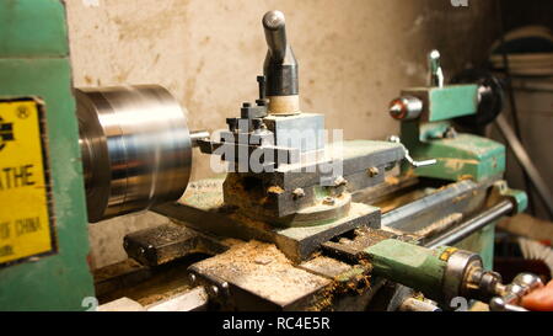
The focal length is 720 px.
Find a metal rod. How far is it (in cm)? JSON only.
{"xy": [471, 225], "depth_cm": 85.0}
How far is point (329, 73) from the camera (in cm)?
110.0
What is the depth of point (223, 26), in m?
0.925
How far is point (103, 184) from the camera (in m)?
0.580
